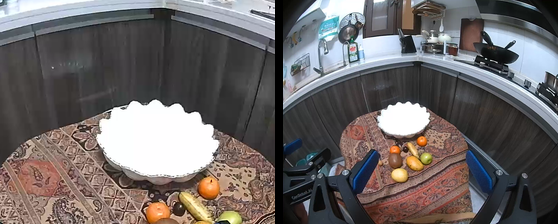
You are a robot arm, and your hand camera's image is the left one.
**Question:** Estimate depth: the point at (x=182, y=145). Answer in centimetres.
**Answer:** 61.4 centimetres

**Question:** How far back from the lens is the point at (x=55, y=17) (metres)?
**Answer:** 0.578 metres

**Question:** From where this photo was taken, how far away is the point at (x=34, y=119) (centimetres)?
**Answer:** 68.7 centimetres

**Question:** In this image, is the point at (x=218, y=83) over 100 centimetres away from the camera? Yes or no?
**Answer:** No

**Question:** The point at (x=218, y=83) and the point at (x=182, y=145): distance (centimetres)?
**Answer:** 24.3 centimetres

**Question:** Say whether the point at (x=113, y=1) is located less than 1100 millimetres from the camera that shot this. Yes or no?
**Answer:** Yes

